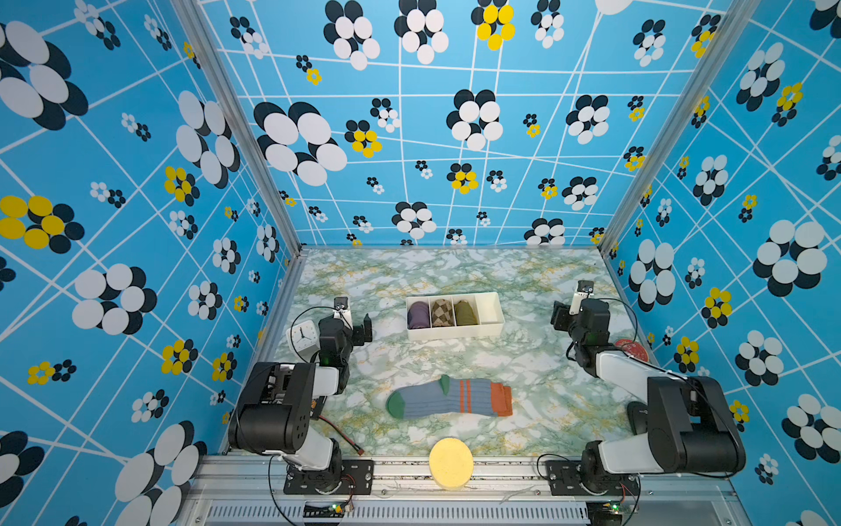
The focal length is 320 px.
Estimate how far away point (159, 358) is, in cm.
65.8
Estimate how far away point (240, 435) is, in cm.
44.6
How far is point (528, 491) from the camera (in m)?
0.74
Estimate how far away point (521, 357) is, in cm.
94.7
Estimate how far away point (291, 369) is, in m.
0.53
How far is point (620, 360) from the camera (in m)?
0.61
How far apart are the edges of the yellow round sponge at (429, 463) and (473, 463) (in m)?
0.10
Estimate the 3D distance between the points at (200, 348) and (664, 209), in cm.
131.0
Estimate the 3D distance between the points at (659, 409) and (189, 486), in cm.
97.0
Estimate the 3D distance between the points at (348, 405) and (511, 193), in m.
0.83
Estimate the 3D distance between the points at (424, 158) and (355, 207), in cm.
31.0
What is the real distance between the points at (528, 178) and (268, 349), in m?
0.97
